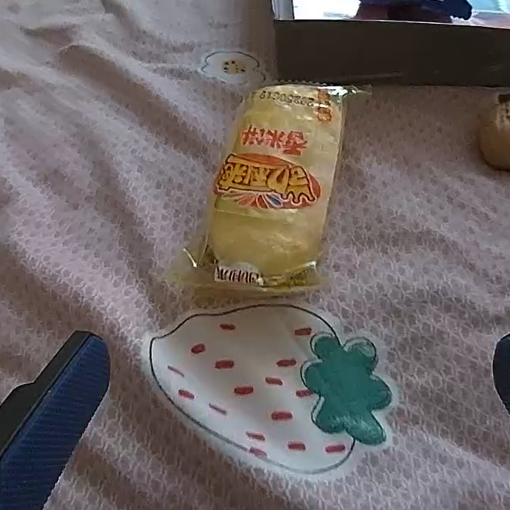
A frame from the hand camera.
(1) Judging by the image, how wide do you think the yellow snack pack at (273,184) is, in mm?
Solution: About 38 millimeters
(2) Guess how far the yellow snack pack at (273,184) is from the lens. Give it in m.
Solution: About 0.148 meters
